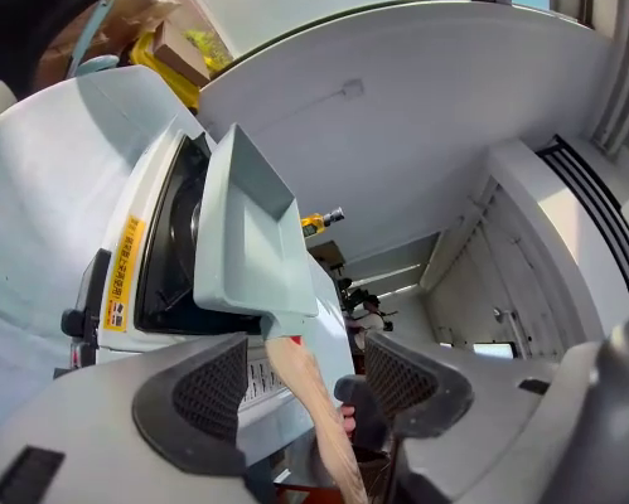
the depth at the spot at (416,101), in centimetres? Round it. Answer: 89
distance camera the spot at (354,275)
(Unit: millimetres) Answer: 3755
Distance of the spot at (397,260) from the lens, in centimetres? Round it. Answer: 350
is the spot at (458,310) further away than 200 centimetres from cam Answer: Yes
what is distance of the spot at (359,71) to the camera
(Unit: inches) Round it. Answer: 29
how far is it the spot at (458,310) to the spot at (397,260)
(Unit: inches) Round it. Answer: 80
